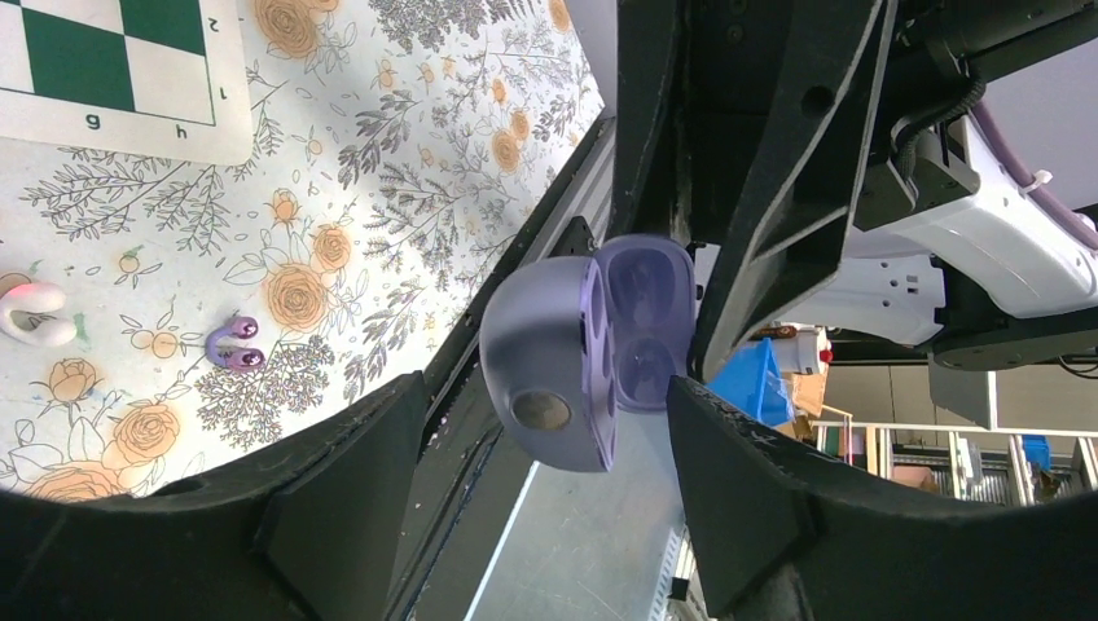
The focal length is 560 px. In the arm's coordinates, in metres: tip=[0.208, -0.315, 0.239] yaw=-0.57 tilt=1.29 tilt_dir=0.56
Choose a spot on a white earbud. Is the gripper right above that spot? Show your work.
White earbud: pixel (35, 296)
Spot straight below the gripper: (543, 386)
Gap right in the image ≈ -0.058 m
Gap up in the image ≈ 0.040 m
Image right, in the arm's axes = (cos(yaw), sin(yaw)) = (cos(-0.57), sin(-0.57)) = (0.842, -0.540)
Image up, in the arm's axes = (-sin(yaw), cos(yaw)) = (0.540, 0.842)
Move = gap right × image right + gap up × image up = -0.058 × (0.842, -0.540) + 0.040 × (0.540, 0.842) = (-0.027, 0.065) m
New position = tip + move = (0.208, -0.315) + (-0.027, 0.065) = (0.181, -0.250) m
Length of the move = √((-0.027)² + 0.065²) = 0.070 m
Lined up (within 0.02 m)? 0.070 ≥ 0.02, so no
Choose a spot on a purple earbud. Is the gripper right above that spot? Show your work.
Purple earbud: pixel (241, 359)
Spot straight below the gripper: (543, 386)
Gap right in the image ≈ 0.030 m, ignoring height (the point only appears left of the landing spot because of the viewpoint)
Gap up in the image ≈ 0.022 m
Image right, in the arm's axes = (cos(yaw), sin(yaw)) = (cos(-0.57), sin(-0.57)) = (0.842, -0.540)
Image up, in the arm's axes = (-sin(yaw), cos(yaw)) = (0.540, 0.842)
Move = gap right × image right + gap up × image up = 0.030 × (0.842, -0.540) + 0.022 × (0.540, 0.842) = (0.037, 0.002) m
New position = tip + move = (0.208, -0.315) + (0.037, 0.002) = (0.245, -0.313) m
Length of the move = √(0.037² + 0.002²) = 0.037 m
Lined up (within 0.02 m)? 0.037 ≥ 0.02, so no
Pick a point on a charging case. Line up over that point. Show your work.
Charging case: pixel (588, 316)
Spot straight below the gripper: (543, 386)
Gap right in the image ≈ -0.020 m, ignoring height (the point only appears right of the landing spot because of the viewpoint)
Gap up in the image ≈ 0.013 m
Image right, in the arm's axes = (cos(yaw), sin(yaw)) = (cos(-0.57), sin(-0.57)) = (0.842, -0.540)
Image up, in the arm's axes = (-sin(yaw), cos(yaw)) = (0.540, 0.842)
Move = gap right × image right + gap up × image up = -0.020 × (0.842, -0.540) + 0.013 × (0.540, 0.842) = (-0.010, 0.022) m
New position = tip + move = (0.208, -0.315) + (-0.010, 0.022) = (0.198, -0.293) m
Length of the move = √((-0.010)² + 0.022²) = 0.024 m
Already lined up (within 0.02 m)? 0.024 ≥ 0.02, so no
